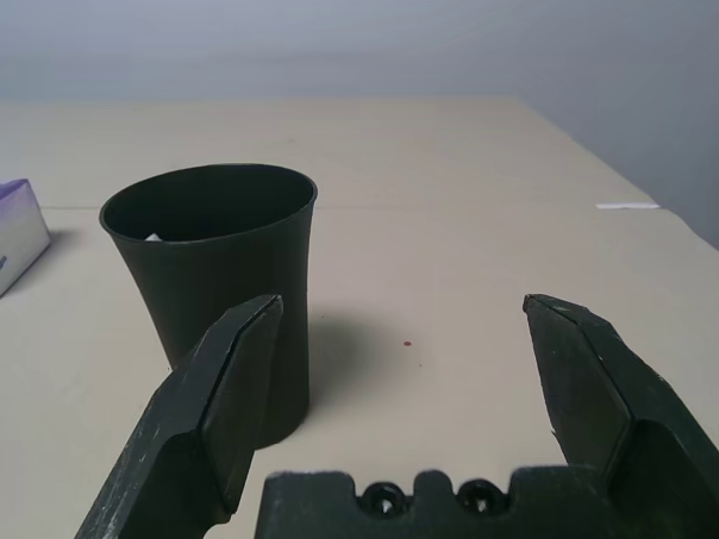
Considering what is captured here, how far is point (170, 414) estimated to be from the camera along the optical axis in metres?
0.077

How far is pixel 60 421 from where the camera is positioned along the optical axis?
224 millimetres

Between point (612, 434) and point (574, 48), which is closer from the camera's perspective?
point (612, 434)

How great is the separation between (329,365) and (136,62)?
94.2 cm

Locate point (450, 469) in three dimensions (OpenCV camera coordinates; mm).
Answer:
(40, 87, 203)

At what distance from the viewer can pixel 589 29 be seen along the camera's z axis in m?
0.961

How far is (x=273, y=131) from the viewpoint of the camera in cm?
69.0

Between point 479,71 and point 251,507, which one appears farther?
point 479,71

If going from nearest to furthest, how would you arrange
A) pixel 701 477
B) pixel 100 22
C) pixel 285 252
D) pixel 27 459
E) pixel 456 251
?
pixel 701 477
pixel 285 252
pixel 27 459
pixel 456 251
pixel 100 22

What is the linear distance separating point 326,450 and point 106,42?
1018 mm

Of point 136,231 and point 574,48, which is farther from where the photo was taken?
point 574,48

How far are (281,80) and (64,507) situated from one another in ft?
3.049

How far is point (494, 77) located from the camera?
3.278 feet

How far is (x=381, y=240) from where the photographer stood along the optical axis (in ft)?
1.280

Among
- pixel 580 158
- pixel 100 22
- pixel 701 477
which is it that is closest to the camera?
pixel 701 477

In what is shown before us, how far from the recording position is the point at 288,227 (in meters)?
0.170

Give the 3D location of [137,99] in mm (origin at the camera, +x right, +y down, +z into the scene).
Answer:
(-439, -337, 919)

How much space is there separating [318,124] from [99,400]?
58.1cm

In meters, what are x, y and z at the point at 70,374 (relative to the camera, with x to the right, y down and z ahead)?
(-0.159, 0.058, 0.253)

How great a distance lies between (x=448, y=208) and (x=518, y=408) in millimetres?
248

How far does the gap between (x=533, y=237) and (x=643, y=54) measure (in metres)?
0.875

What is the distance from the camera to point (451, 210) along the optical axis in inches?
17.46

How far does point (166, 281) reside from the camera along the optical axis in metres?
0.158
